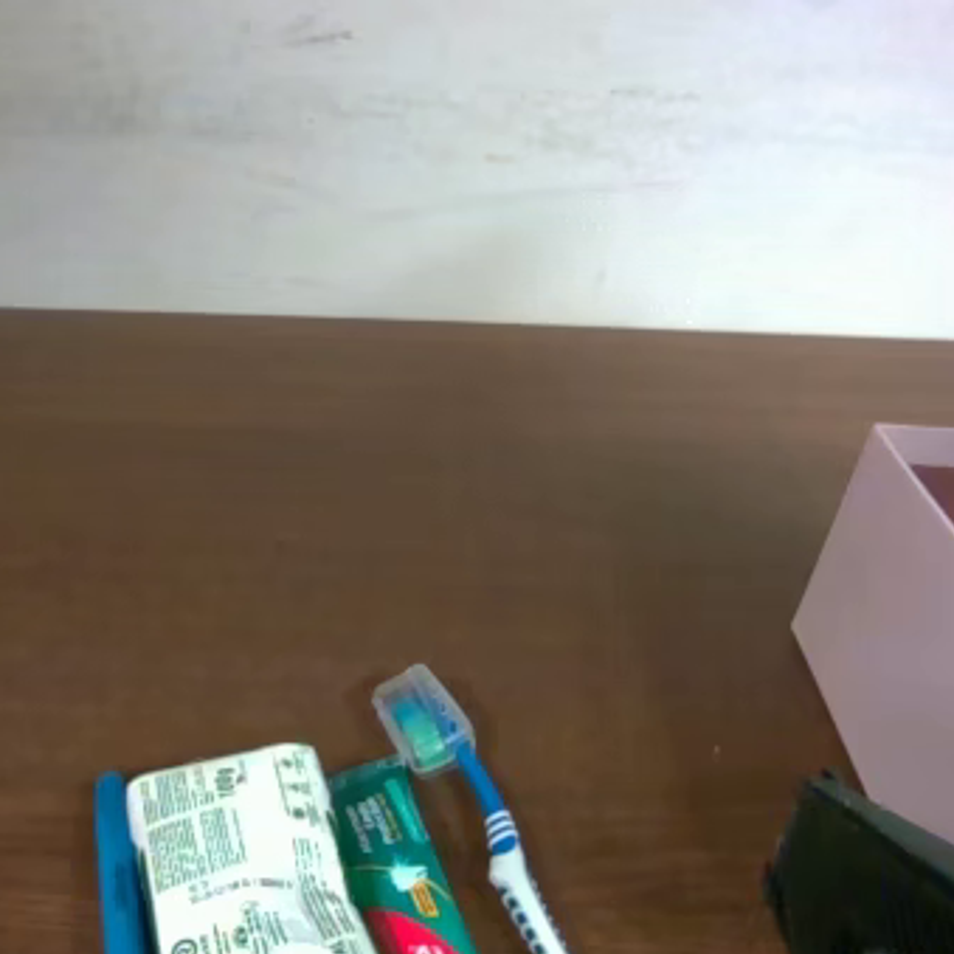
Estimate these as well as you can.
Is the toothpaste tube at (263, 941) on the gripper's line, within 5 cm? No
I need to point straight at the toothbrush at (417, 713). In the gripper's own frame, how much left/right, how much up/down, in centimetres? Right: 2.5 cm, then down: 12.2 cm
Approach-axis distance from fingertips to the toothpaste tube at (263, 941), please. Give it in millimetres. 81 mm
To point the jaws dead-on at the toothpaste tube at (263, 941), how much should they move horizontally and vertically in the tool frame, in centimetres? Left: 1.9 cm, then down: 11.8 cm
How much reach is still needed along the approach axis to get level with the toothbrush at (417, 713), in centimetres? 17.3 cm
